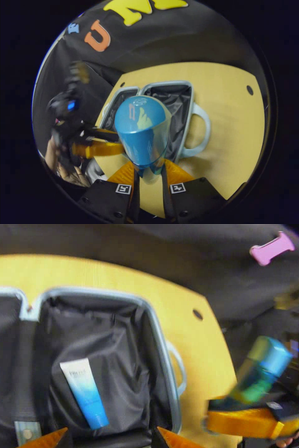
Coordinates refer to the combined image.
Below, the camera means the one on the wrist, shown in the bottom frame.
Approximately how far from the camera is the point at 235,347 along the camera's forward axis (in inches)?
36.08

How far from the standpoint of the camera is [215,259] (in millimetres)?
502

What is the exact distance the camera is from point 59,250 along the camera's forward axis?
35.7 centimetres

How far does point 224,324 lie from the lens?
0.88 metres

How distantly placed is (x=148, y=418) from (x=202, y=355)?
0.31 meters

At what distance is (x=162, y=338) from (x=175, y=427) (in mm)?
200

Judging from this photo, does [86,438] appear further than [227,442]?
No

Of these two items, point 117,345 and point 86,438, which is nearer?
point 86,438

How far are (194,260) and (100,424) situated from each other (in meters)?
0.60

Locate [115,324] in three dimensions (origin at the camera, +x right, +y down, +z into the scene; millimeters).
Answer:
(-72, -28, 350)

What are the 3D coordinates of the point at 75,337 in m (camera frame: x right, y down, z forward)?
(-0.137, 0.000, 0.283)

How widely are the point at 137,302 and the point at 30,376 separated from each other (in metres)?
0.27

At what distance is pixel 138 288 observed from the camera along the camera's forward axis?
0.49 m

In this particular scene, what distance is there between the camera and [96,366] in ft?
0.91

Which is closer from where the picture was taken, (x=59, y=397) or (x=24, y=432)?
(x=24, y=432)

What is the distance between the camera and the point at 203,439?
36.2 centimetres

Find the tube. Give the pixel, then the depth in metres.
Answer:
(86, 393), 0.229 metres

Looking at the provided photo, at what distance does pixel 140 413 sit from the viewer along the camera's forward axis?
28.1 centimetres
